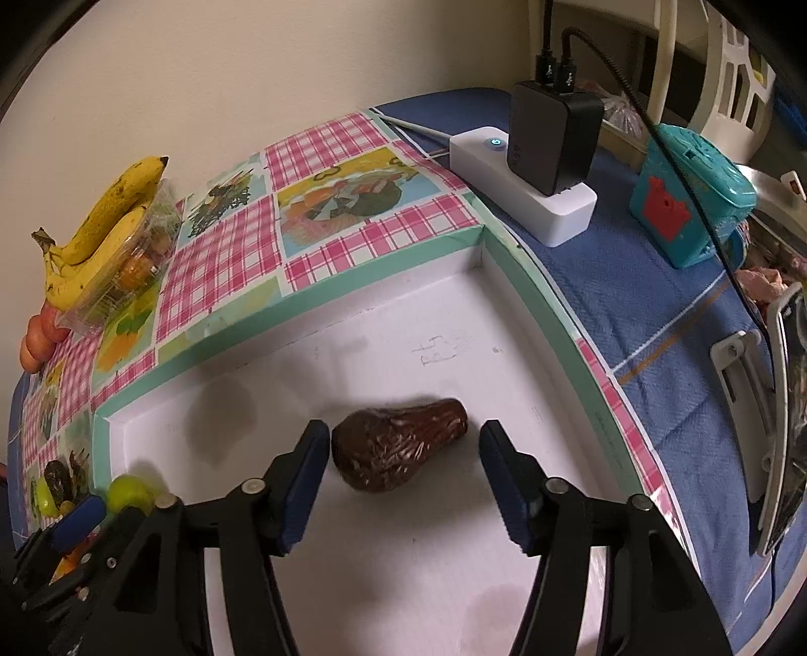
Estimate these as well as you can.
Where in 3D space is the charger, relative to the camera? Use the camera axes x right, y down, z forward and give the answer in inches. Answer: (3.0, -4.4, 4.5)
